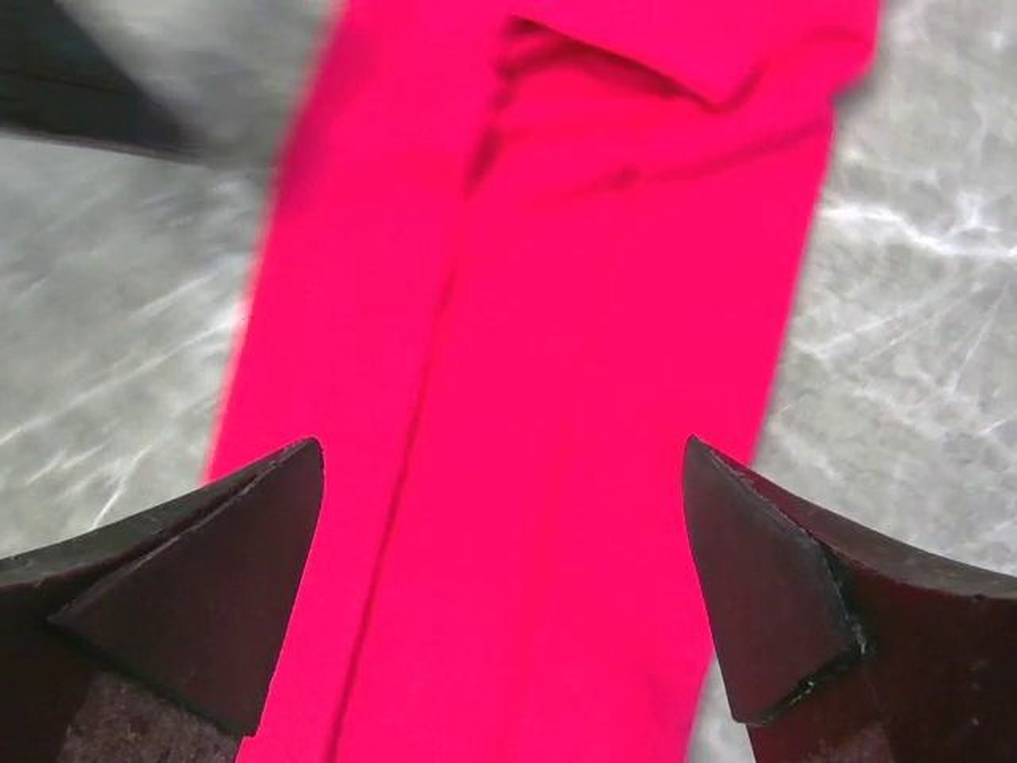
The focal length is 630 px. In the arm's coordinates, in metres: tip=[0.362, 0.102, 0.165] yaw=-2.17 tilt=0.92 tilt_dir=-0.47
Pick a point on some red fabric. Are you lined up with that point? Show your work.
Red fabric: at (537, 229)
Where the gripper would land, going straight down: (565, 426)
Error right in the image ≈ -0.012 m
Error up in the image ≈ 0.094 m
Image right, in the arm's axes = (cos(yaw), sin(yaw)) = (cos(-2.17), sin(-2.17)) = (-0.564, -0.826)
Image up, in the arm's axes = (-sin(yaw), cos(yaw)) = (0.826, -0.564)
Move = error right × image right + error up × image up = -0.012 × (-0.564, -0.826) + 0.094 × (0.826, -0.564) = (0.084, -0.043) m
New position = tip + move = (0.362, 0.102) + (0.084, -0.043) = (0.446, 0.059) m
Length of the move = √(0.084² + (-0.043)²) = 0.094 m
Lined up (within 0.02 m)? 0.094 ≥ 0.02, so no
